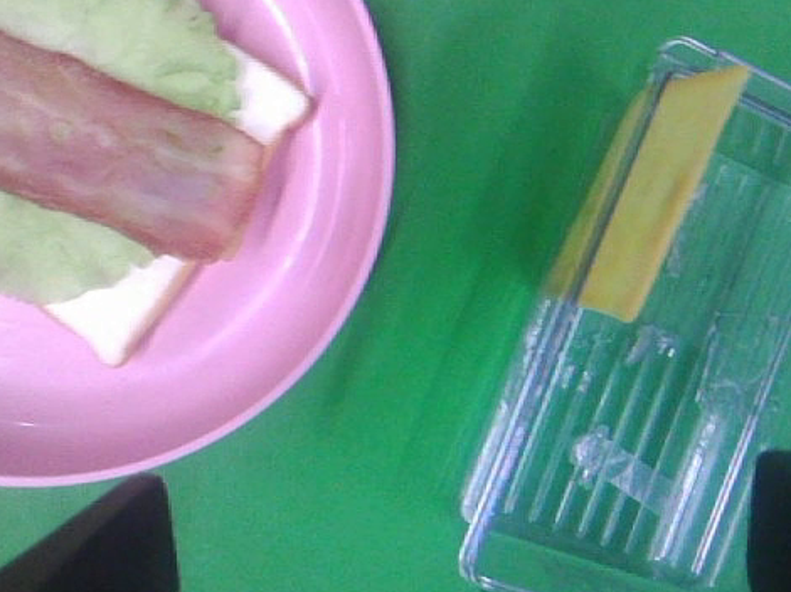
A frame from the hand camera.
### how far is the plate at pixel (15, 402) in front of gripper along the direction its pointing
A: 232 millimeters
B: 364 millimeters
C: 94 millimeters
D: 148 millimeters
D: 148 millimeters

### What is the forward (approach-axis) distance from the jaw tips to the bacon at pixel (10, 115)?
A: 70 millimeters
B: 239 millimeters
C: 105 millimeters
D: 158 millimeters
D: 158 millimeters

### Lateral offset direction of the plate relative to the TCP: left or right?
A: right
B: left
B: left

### how do i move the hand so it points straight at the bacon, left/right and up/down
A: left: 128 millimeters, down: 35 millimeters
B: left: 128 millimeters, up: 35 millimeters
C: right: 128 millimeters, up: 35 millimeters
D: right: 128 millimeters, down: 35 millimeters
B: left: 128 millimeters, up: 35 millimeters

